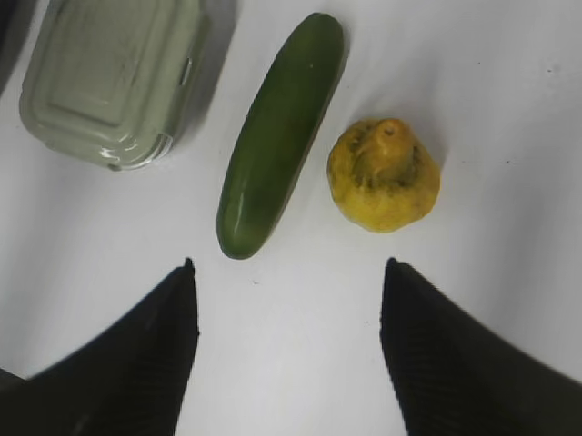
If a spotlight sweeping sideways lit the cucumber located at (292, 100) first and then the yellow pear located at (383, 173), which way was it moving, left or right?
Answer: Right.
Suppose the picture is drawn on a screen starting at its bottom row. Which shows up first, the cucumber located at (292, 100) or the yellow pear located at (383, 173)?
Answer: The yellow pear.
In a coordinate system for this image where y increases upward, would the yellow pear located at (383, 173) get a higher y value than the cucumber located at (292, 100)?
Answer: No.
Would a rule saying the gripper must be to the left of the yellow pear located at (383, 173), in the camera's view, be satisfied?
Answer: Yes.
